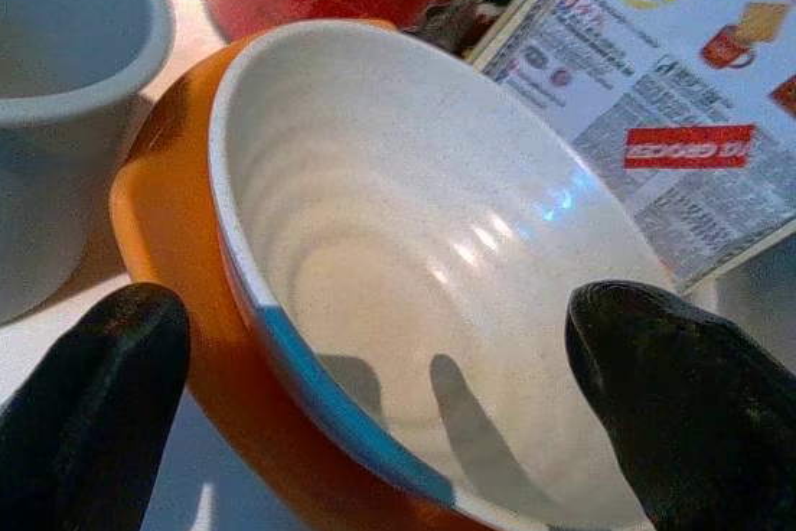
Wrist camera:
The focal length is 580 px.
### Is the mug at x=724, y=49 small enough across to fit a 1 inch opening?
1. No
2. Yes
2.

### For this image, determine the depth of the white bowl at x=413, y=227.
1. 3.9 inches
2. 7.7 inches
2.

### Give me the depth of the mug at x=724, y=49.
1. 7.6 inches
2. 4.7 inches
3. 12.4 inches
1.

